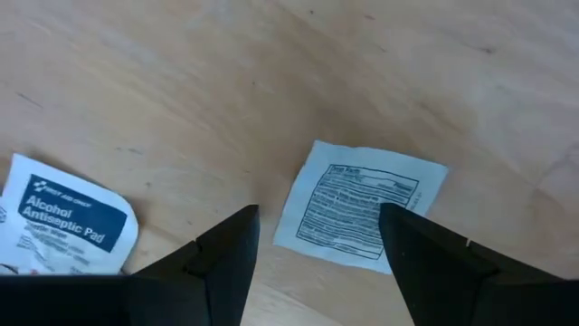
[request] How much up or down, in tool terms, separates the jaws' aim from the white packet at pixel (69, 227)? Reply in plain English.
[reply] Relative to where the jaws point in the wrist view, the white packet at pixel (69, 227) is 1.0 cm down.
[request] left or right for the white packet at pixel (69, 227)
Reply in plain English.
[reply] For alignment with the white packet at pixel (69, 227), the direction of travel is left.
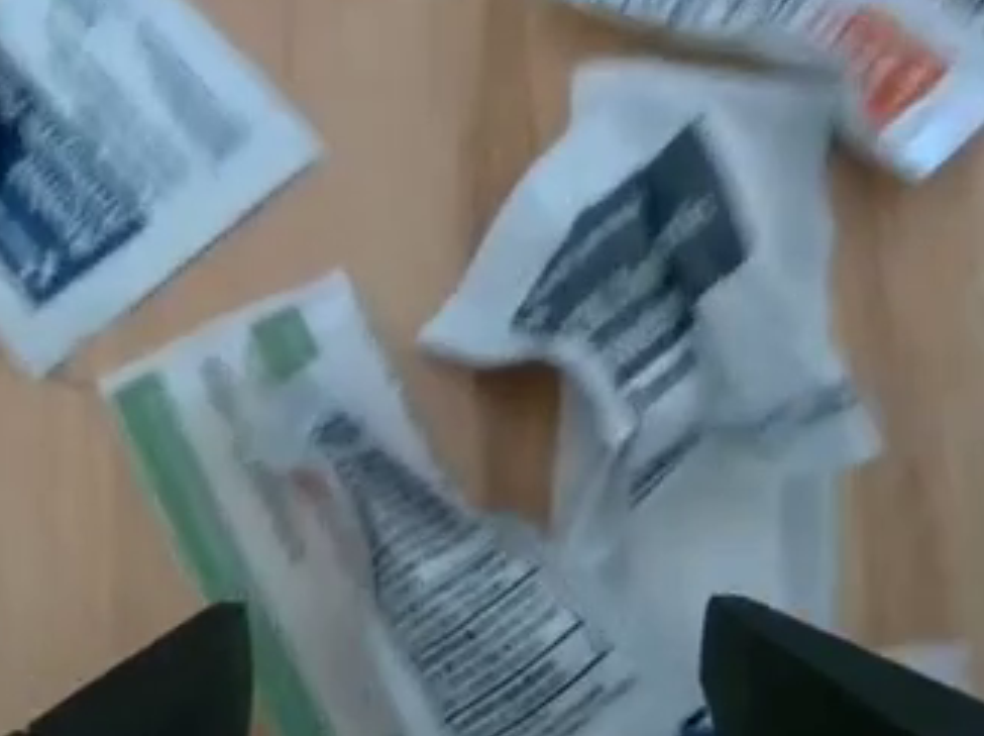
[request] How much up or down, in tool terms, separates the jaws' aim from the white printed packet at pixel (125, 134)? Reply in plain English.
[reply] Relative to where the jaws point in the wrist view, the white printed packet at pixel (125, 134) is 5.2 cm up.
[request] left or right for the white printed packet at pixel (125, 134)
Reply in plain English.
[reply] For alignment with the white printed packet at pixel (125, 134), the direction of travel is left.
